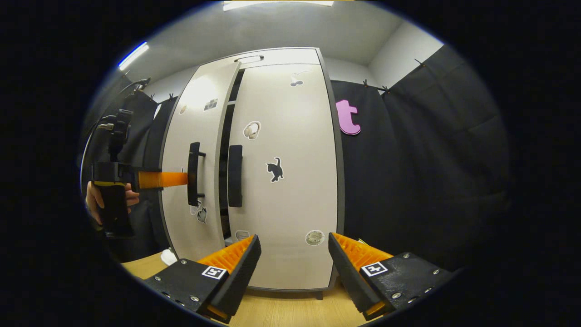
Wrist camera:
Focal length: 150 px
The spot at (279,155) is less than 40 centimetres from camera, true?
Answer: Yes
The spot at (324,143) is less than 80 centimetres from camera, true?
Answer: Yes
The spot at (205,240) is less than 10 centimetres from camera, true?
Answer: No
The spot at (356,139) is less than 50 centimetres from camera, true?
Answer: No
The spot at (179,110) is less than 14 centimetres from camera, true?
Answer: No
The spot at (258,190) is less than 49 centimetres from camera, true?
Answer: Yes
